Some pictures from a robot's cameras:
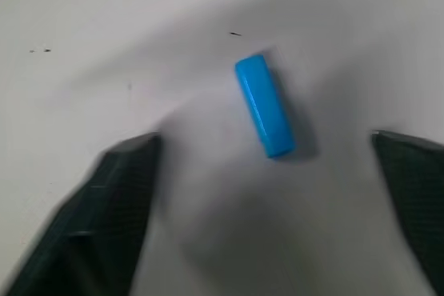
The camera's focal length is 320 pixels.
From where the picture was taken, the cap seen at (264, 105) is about 10.1 cm away.
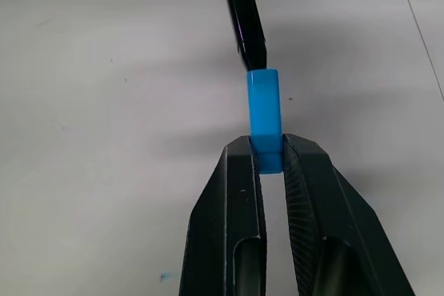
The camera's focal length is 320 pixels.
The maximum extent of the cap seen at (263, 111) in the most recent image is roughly 3.3 cm.
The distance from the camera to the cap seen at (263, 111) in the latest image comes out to 9.9 cm.
